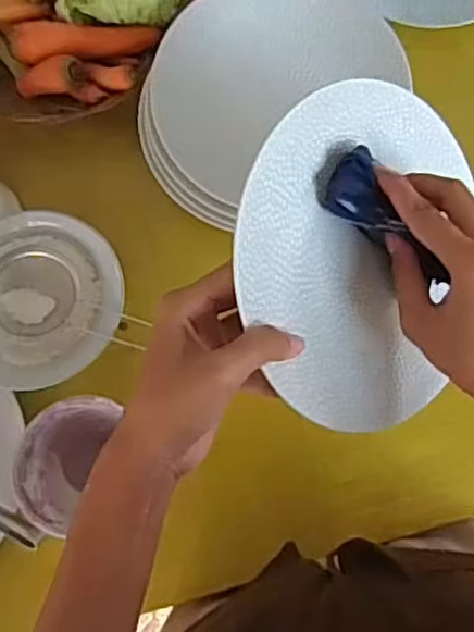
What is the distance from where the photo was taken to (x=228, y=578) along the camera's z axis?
593 millimetres

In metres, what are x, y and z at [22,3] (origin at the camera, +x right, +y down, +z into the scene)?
(-0.184, -0.273, 0.635)

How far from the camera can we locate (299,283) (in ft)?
1.33

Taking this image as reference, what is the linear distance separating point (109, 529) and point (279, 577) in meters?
0.18

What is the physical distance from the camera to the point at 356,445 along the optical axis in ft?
1.93

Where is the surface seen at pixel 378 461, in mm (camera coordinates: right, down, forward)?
(115, 114, 585)

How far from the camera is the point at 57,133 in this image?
0.65 meters

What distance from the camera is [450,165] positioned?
1.505 ft

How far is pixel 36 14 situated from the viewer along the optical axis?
2.096ft

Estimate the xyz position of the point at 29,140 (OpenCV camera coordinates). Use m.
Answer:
(-0.179, -0.156, 0.652)

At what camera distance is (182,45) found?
55.8 centimetres

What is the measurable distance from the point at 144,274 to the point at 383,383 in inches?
11.38

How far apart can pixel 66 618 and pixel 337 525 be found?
0.27 meters

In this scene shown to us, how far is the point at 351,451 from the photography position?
589 mm

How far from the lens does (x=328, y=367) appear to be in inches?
16.51

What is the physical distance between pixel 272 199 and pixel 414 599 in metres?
0.24

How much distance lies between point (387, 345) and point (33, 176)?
0.37 meters
